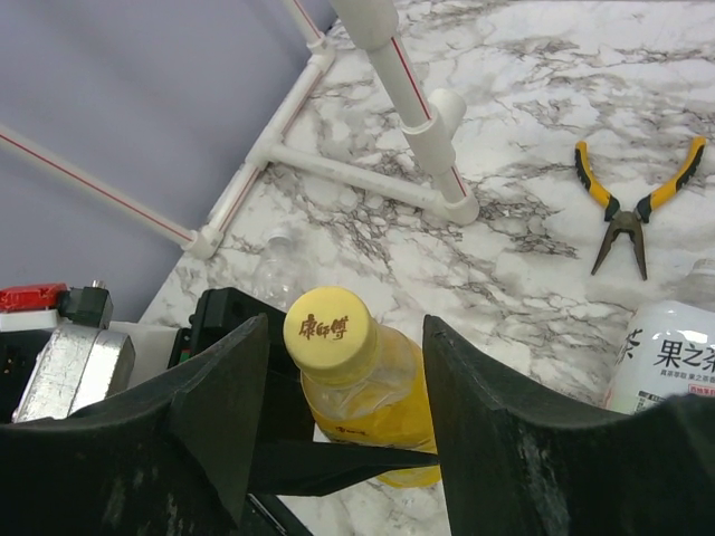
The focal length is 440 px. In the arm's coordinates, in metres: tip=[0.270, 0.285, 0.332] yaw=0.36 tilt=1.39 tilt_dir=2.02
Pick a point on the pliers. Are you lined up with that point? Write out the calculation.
Pliers: pixel (637, 212)
Going straight down, the gripper lands at: (343, 328)
Offset right in the image ~ 0.153 m
Offset up in the image ~ 0.189 m
Image right, in the arm's axes = (cos(yaw), sin(yaw)) = (cos(0.36), sin(0.36)) = (0.936, 0.352)
Image up, in the arm's axes = (-sin(yaw), cos(yaw)) = (-0.352, 0.936)
Move = offset right * image right + offset up * image up = 0.153 * (0.936, 0.352) + 0.189 * (-0.352, 0.936) = (0.077, 0.231) m
Goal = tip + move = (0.270, 0.285) + (0.077, 0.231) = (0.347, 0.516) m
Distance to move = sqrt(0.077**2 + 0.231**2) = 0.243 m
Lined up (within 0.02 m)? 0.243 >= 0.02, so no
